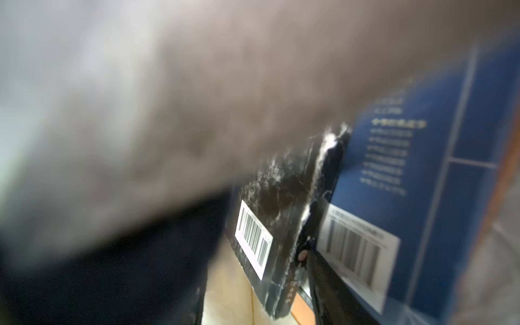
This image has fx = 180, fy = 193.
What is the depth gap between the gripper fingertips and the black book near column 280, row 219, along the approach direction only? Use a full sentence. In the gripper's forward direction, the gap from the tips to the black book near column 280, row 219 measures 1.3 cm.
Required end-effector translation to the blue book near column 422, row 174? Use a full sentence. For the jaws to reach the blue book near column 422, row 174, they need to travel 5.8 cm right, 5.4 cm up and 0.7 cm back.
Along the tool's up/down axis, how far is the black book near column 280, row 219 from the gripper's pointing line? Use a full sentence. Looking through the wrist camera, the vertical separation between the gripper's forward line and the black book near column 280, row 219 is 1.6 cm up.
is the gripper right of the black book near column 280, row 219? Nope.
